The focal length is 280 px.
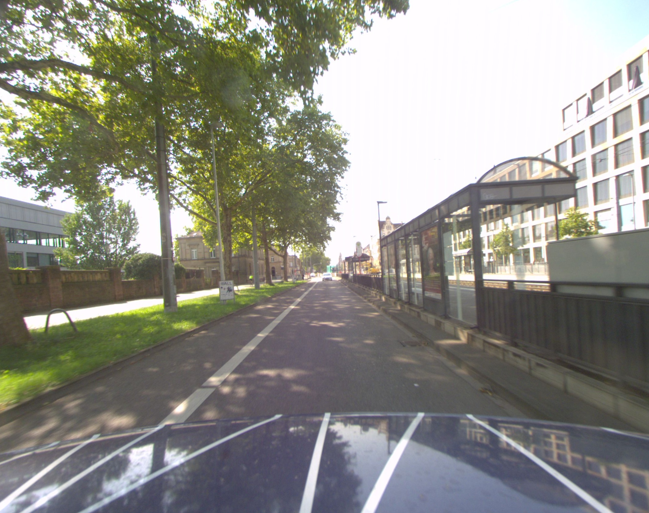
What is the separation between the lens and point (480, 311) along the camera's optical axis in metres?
4.47

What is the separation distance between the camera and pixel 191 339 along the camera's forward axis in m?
7.09

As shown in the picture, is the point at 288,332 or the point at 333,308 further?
the point at 333,308

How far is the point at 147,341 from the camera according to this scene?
647 centimetres

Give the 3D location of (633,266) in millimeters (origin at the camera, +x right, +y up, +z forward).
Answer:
(2580, -90, 2267)

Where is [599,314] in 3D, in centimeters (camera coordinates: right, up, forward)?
(255, -54, 249)

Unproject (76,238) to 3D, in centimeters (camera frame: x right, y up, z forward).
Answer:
(-3007, 212, 3414)

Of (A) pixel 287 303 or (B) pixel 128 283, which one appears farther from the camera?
(B) pixel 128 283

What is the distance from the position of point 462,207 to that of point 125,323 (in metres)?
11.3

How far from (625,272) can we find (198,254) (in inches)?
2304

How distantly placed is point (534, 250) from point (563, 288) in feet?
181

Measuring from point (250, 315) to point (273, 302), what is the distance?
4820mm

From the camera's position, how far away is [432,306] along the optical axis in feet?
22.0

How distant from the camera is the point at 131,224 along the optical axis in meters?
37.0

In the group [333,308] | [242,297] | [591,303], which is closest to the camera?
[591,303]

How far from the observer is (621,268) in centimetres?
235

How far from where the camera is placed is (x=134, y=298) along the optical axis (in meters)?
22.1

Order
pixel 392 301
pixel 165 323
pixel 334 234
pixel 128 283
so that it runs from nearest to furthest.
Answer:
pixel 165 323
pixel 392 301
pixel 128 283
pixel 334 234

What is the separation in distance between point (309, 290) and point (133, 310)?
12804 mm

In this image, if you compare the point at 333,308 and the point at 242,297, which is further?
the point at 242,297

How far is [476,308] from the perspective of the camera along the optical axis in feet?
14.8

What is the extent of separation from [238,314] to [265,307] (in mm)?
2914

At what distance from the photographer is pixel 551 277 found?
121 inches
